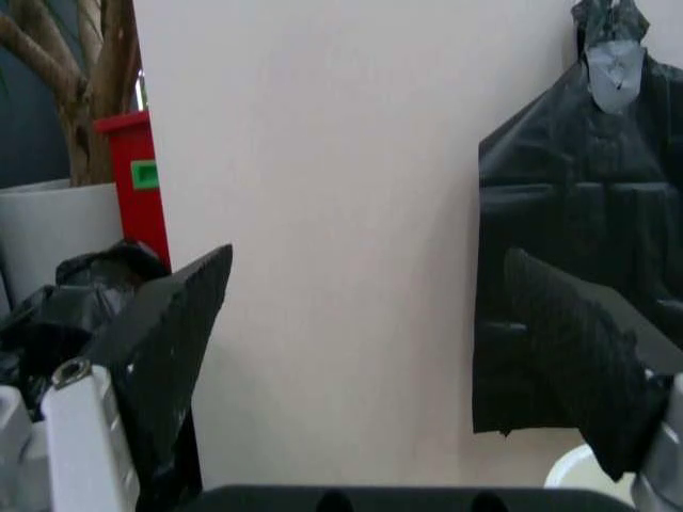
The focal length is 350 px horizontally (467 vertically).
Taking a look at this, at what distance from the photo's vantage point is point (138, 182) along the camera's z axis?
638mm

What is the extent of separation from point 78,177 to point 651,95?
106.5 cm

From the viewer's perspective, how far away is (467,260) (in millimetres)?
484

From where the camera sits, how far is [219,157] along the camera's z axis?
1.578ft

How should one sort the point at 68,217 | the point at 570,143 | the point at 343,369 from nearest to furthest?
the point at 570,143
the point at 343,369
the point at 68,217

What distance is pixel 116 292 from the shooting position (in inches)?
19.44

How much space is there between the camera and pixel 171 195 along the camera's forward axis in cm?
49.3

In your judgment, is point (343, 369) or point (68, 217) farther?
point (68, 217)

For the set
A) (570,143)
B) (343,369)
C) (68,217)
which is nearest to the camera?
(570,143)

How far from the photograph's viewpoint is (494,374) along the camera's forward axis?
1.419 ft

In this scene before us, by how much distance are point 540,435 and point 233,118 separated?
1.864ft

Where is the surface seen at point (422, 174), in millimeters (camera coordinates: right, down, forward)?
(112, -84, 469)

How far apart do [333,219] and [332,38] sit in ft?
0.579

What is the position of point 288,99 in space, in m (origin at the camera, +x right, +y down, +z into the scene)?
(-0.068, -0.158, 0.463)

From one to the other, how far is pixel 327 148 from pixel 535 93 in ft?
0.899

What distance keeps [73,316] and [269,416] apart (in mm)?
291

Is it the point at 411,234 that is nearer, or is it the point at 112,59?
the point at 411,234

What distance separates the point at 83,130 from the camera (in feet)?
2.620

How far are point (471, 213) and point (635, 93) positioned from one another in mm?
202

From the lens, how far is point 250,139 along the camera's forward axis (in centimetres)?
47.4

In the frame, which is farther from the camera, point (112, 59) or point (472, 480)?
point (112, 59)

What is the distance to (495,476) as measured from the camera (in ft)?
1.754

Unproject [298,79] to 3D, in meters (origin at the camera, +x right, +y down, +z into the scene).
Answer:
(-0.054, -0.176, 0.458)
